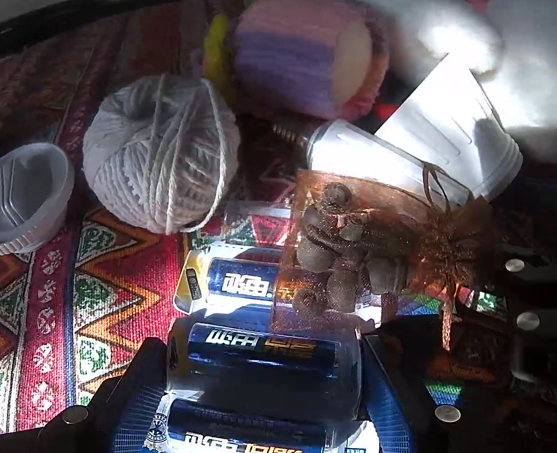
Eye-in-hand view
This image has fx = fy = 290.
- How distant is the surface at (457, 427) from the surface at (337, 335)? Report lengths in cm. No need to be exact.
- 5cm
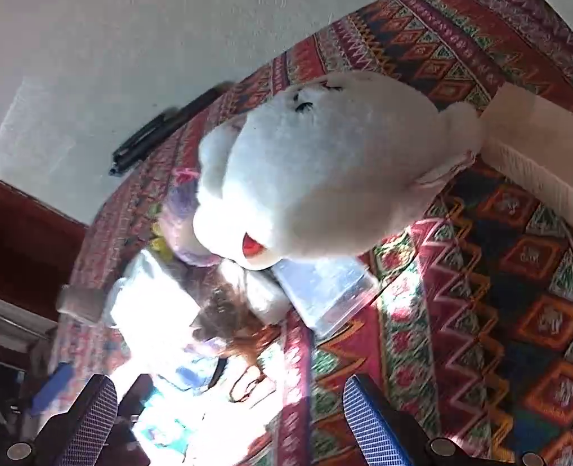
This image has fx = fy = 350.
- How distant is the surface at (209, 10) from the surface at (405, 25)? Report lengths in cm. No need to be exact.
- 32cm
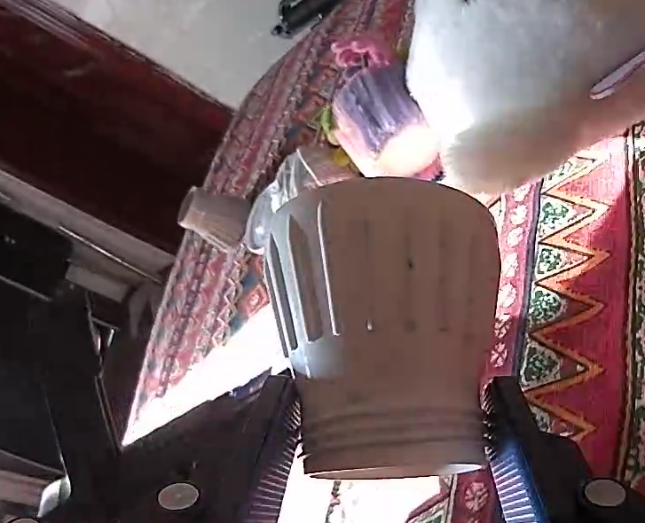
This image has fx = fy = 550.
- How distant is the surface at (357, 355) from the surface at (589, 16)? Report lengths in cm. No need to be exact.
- 13cm
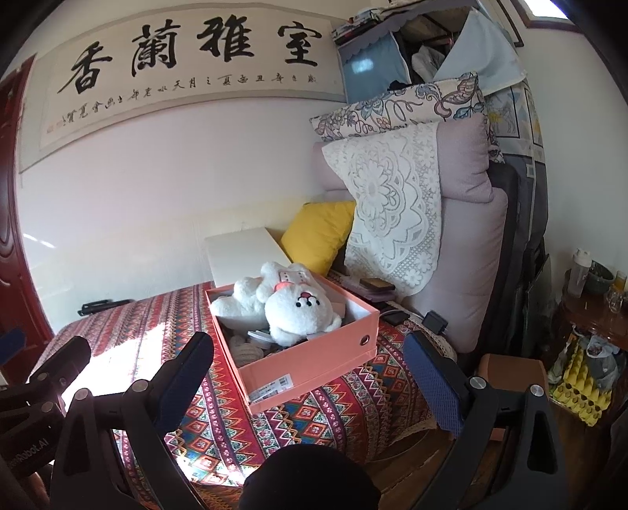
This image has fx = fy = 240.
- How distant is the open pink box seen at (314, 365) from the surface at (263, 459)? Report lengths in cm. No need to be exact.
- 19cm
